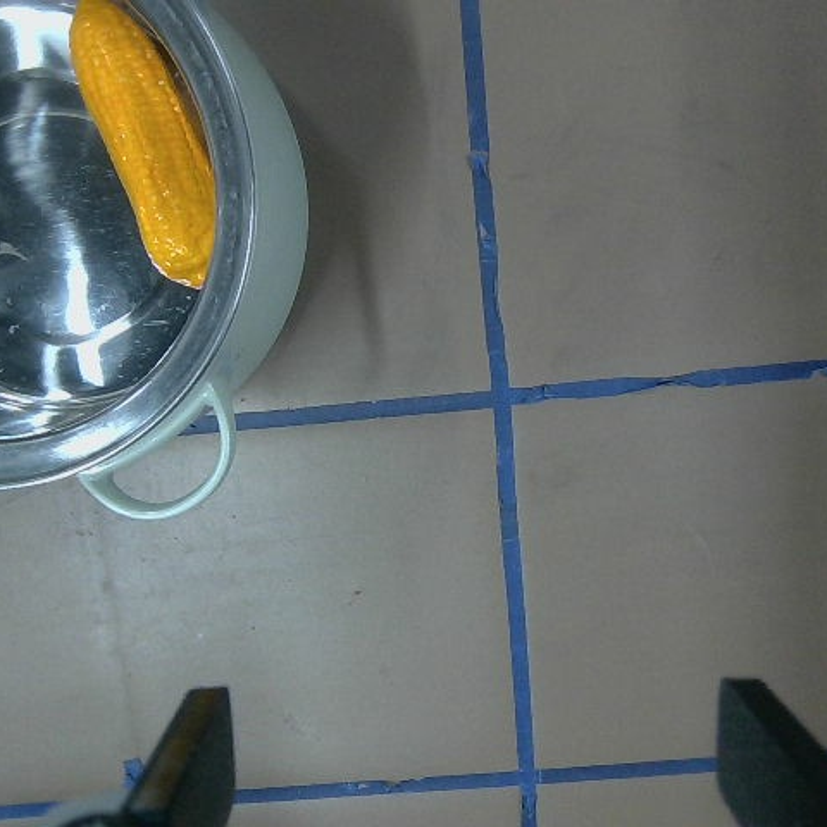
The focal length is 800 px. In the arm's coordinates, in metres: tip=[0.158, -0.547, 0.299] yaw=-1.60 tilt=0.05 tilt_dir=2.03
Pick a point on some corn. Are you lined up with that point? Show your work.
Corn: pixel (136, 104)
Going straight down, the gripper lands at: (454, 455)
Offset right in the image ≈ -0.135 m
Offset up in the image ≈ 0.171 m
Image right, in the arm's axes = (cos(yaw), sin(yaw)) = (cos(-1.60), sin(-1.60)) = (-0.029, -1.000)
Image up, in the arm's axes = (-sin(yaw), cos(yaw)) = (1.000, -0.029)
Move = offset right × image right + offset up × image up = -0.135 × (-0.029, -1.000) + 0.171 × (1.000, -0.029) = (0.175, 0.130) m
New position = tip + move = (0.158, -0.547) + (0.175, 0.130) = (0.333, -0.417) m
Length of the move = √(0.175² + 0.130²) = 0.218 m
Lined up (within 0.02 m)? 0.218 ≥ 0.02, so no
